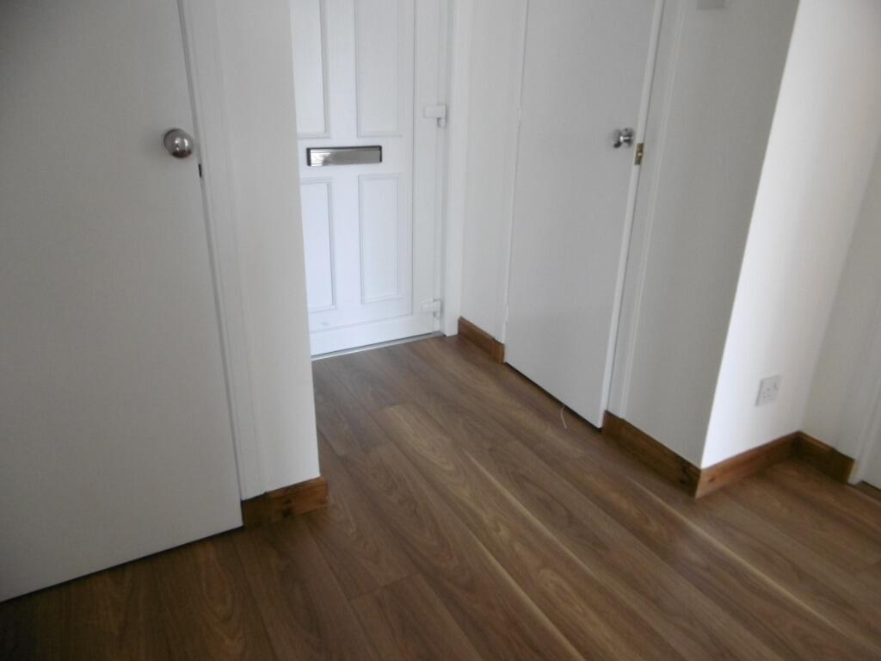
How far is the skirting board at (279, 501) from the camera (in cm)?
169.5
